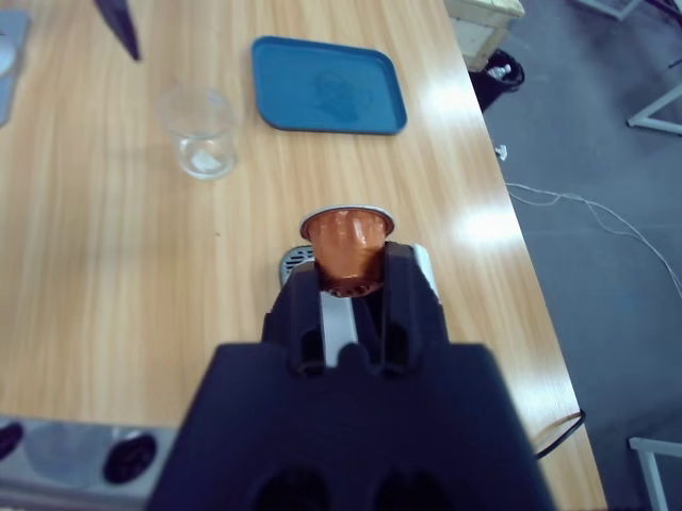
depth to the blue tray located at (328, 86) = 499 mm
farthest of point (1, 317) and point (352, 139) = point (352, 139)
distance camera to point (63, 25) = 408 mm
straight-line distance the blue tray located at (328, 86) to point (134, 120) = 279 mm
distance point (262, 317) to point (63, 25) = 489 mm
point (134, 120) distance from lens = 399 mm
